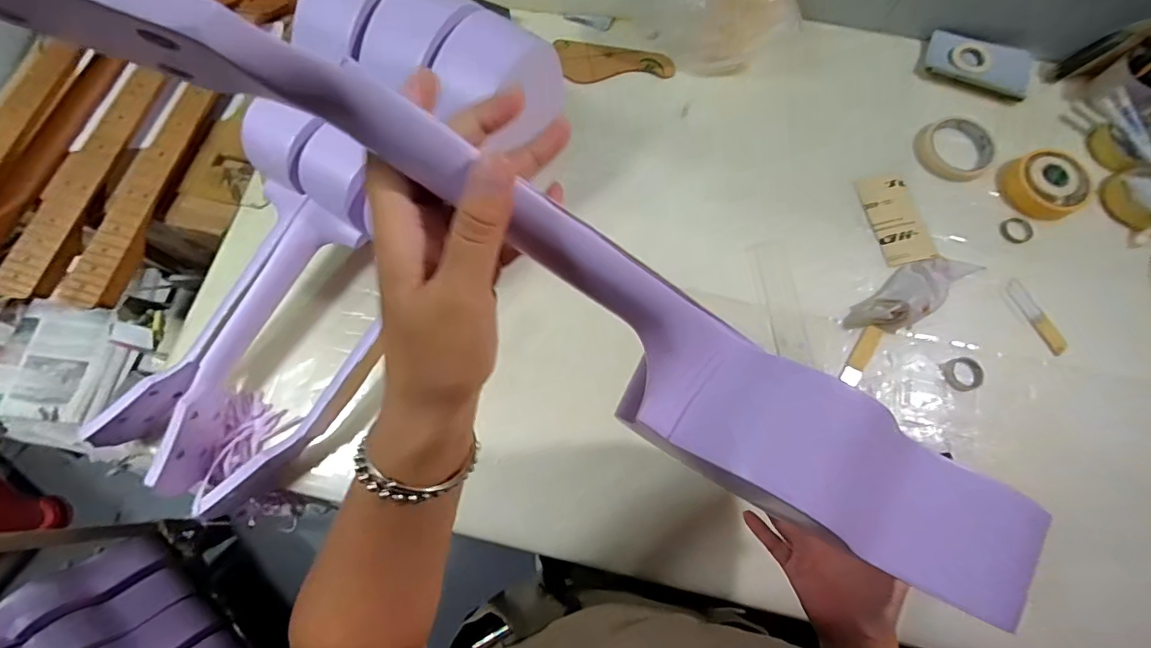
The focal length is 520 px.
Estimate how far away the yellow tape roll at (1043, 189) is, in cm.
61.5
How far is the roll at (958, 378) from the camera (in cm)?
56.8
